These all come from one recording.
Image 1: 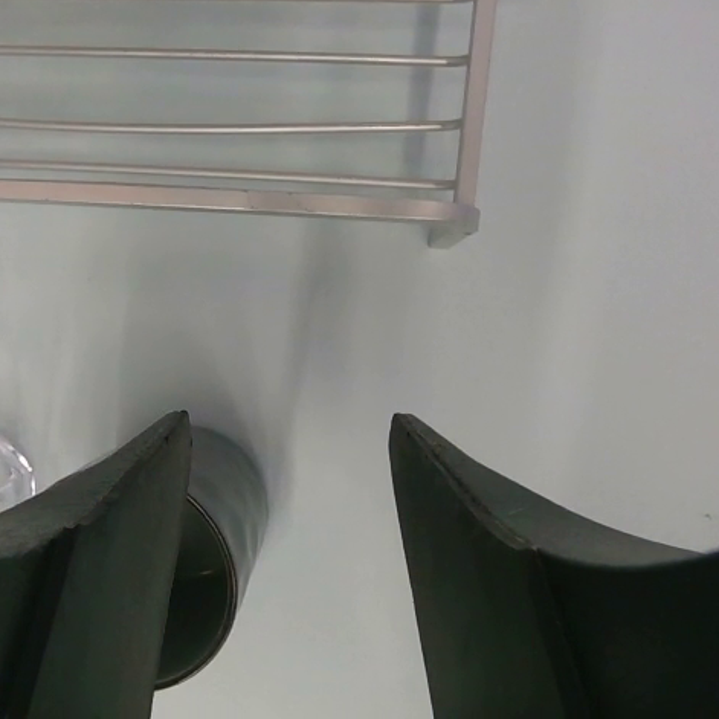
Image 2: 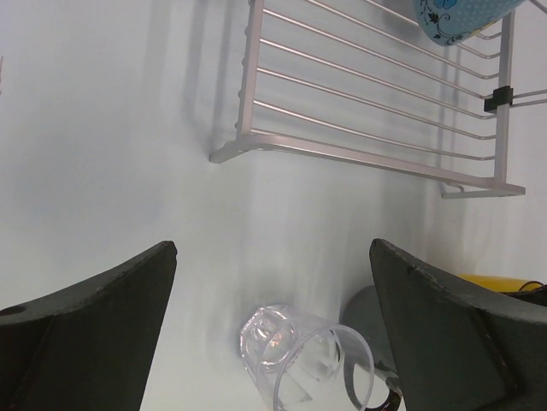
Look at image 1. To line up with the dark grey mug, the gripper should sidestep left.
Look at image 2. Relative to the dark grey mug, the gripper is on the left.
